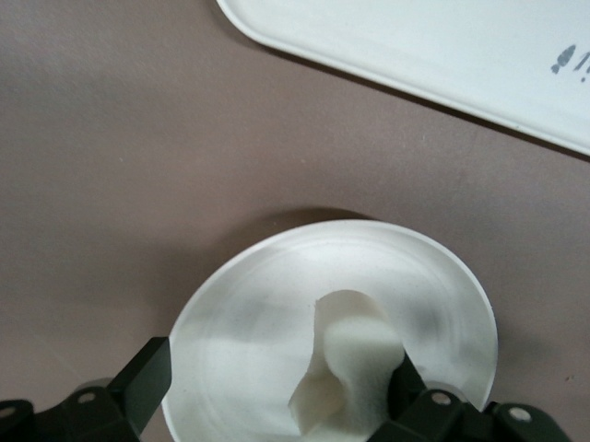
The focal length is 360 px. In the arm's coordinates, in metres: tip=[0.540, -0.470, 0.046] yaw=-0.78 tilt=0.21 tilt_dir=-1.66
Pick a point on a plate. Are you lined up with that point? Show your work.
Plate: at (258, 295)
Where the gripper would land: (270, 322)
Gap right in the picture ≈ -0.006 m
Gap up in the picture ≈ 0.018 m
Picture right, in the arm's axes = (cos(yaw), sin(yaw)) = (cos(-0.78), sin(-0.78)) = (0.711, -0.703)
Picture up, in the arm's axes = (-sin(yaw), cos(yaw)) = (0.703, 0.711)
Move = gap right × picture right + gap up × picture up = -0.006 × (0.711, -0.703) + 0.018 × (0.703, 0.711) = (0.008, 0.017) m
Target = tip + move = (0.540, -0.470) + (0.008, 0.017) = (0.548, -0.453) m
Length of the move = √(0.008² + 0.017²) = 0.019 m
Lined up (within 0.02 m)? 0.019 < 0.02, so yes
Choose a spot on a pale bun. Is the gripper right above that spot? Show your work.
Pale bun: at (354, 354)
Where the gripper would land: (270, 322)
Gap right in the picture ≈ 0.028 m
Gap up in the picture ≈ 0.020 m (measured in the arm's xy plane; from this camera angle, the point appears below the landing spot)
Picture right, in the arm's axes = (cos(yaw), sin(yaw)) = (cos(-0.78), sin(-0.78)) = (0.711, -0.703)
Picture up, in the arm's axes = (-sin(yaw), cos(yaw)) = (0.703, 0.711)
Move = gap right × picture right + gap up × picture up = 0.028 × (0.711, -0.703) + 0.020 × (0.703, 0.711) = (0.034, -0.005) m
Target = tip + move = (0.540, -0.470) + (0.034, -0.005) = (0.574, -0.475) m
Length of the move = √(0.034² + (-0.005)²) = 0.034 m
Lined up (within 0.02 m)? 0.034 ≥ 0.02, so no
